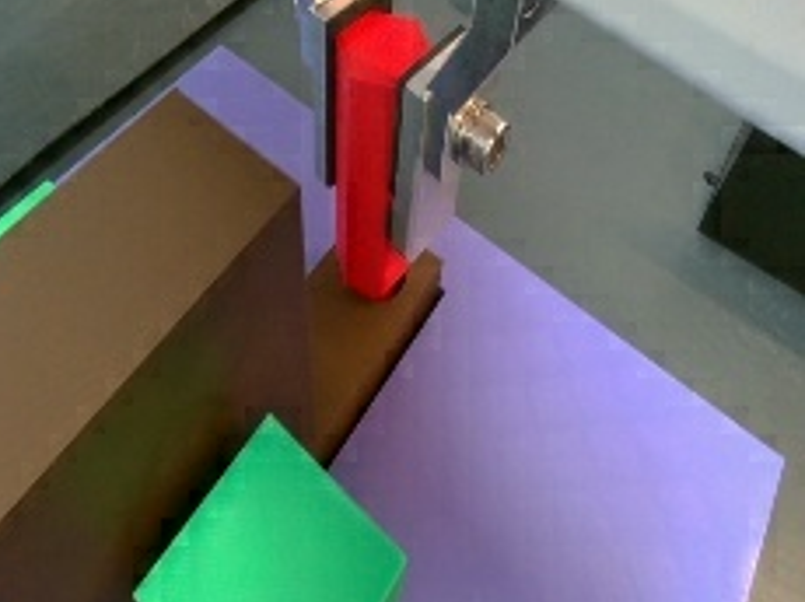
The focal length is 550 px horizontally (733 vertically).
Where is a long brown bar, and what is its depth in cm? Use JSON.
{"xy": [120, 337], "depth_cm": 7.4}
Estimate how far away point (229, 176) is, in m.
0.088
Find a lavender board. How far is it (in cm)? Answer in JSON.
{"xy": [575, 442], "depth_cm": 15.2}
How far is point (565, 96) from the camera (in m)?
0.309
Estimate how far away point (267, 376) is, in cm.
10.4
